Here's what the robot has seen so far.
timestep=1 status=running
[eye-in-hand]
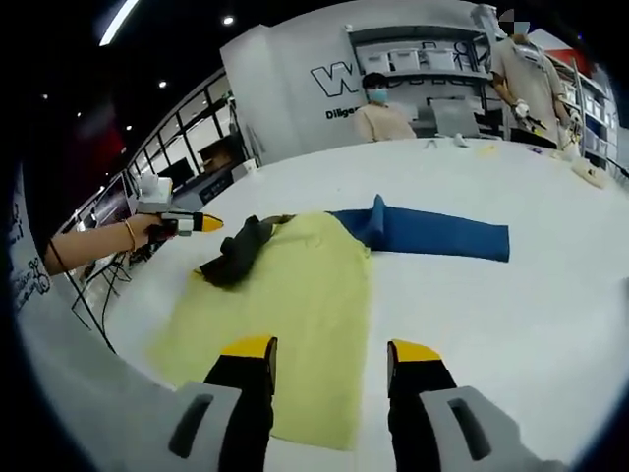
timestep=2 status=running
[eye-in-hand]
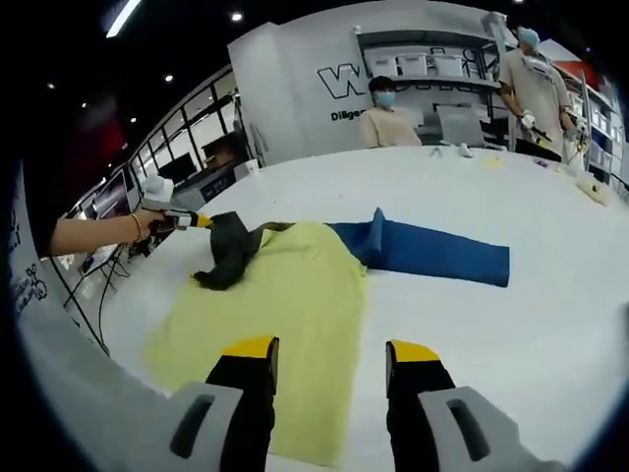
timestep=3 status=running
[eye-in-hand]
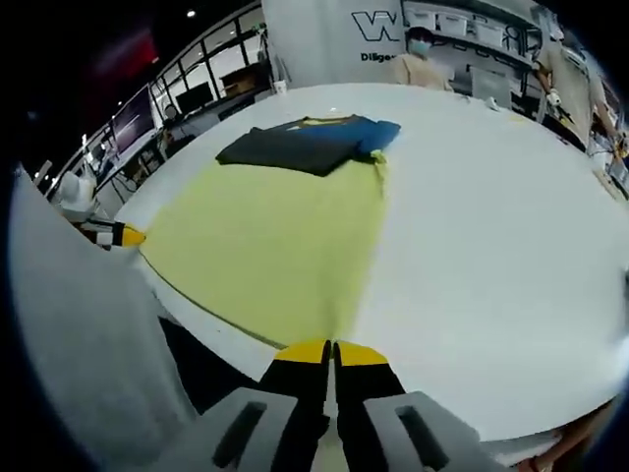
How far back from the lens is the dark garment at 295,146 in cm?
32.5
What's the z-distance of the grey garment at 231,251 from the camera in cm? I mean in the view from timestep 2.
37.3
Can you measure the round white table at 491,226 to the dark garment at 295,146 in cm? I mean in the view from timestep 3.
31.7
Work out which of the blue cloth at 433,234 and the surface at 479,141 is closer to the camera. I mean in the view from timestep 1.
blue cloth at 433,234
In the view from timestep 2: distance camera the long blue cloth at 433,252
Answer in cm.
28.1
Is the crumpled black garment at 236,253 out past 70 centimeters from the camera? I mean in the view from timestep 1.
no
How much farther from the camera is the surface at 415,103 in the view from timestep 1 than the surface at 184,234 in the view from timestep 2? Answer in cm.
127.4
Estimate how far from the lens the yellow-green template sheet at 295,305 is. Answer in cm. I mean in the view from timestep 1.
26.1
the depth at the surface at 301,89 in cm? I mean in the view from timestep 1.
211.7
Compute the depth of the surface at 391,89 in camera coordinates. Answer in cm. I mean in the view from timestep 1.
188.5
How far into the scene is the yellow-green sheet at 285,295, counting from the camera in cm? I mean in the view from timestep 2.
28.9
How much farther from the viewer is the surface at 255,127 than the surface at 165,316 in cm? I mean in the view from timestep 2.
202.9
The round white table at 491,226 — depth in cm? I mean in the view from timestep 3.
17.1
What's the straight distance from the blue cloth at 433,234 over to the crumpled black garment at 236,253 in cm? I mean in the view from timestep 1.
32.4
